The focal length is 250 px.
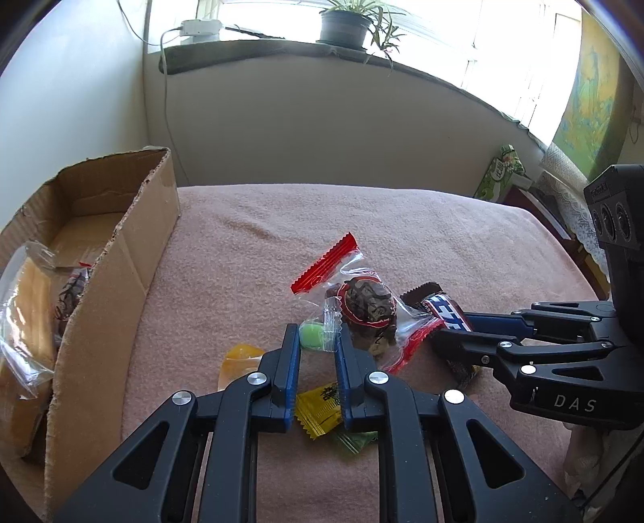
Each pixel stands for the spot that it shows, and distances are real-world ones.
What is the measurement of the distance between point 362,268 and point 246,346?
7.8 centimetres

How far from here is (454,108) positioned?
0.57 m

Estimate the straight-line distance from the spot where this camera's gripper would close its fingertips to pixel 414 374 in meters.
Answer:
0.07

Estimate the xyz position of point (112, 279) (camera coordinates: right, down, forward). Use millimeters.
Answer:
(-100, 6, 91)

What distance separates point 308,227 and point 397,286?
8.8cm

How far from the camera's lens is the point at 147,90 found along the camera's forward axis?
0.38m

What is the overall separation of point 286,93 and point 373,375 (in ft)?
2.06

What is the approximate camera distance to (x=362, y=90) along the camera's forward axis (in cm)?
51.7

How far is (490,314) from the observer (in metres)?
0.14

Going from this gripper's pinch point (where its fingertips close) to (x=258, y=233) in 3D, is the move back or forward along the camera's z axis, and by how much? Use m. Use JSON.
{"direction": "forward", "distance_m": 0.064}

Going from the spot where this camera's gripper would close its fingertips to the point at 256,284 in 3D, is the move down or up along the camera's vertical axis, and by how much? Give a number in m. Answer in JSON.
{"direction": "up", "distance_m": 0.024}

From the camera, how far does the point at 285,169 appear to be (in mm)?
646

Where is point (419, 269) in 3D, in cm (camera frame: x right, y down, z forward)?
(8.6, 0.1, 19.7)

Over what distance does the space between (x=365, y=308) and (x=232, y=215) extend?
0.14 m

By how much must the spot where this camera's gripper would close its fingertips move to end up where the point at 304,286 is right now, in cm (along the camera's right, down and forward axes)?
(-0.7, -2.4, 1.2)

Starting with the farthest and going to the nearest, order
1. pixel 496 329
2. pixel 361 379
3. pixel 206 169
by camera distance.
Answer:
pixel 206 169 > pixel 496 329 > pixel 361 379

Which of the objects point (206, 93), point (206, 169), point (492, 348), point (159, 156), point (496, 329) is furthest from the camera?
point (206, 169)

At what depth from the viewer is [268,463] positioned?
0.292ft

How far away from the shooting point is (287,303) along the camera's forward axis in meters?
0.16

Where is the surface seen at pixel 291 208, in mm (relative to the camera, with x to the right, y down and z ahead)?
(-24, -56, 227)

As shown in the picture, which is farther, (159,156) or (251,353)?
(159,156)

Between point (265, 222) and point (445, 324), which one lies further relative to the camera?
point (265, 222)

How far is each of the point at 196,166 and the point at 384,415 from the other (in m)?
0.69

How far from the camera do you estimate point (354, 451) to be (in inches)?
3.78

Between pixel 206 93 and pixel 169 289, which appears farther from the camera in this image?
pixel 206 93

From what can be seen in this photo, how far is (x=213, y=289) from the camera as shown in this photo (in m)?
0.15

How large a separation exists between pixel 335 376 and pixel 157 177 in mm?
169
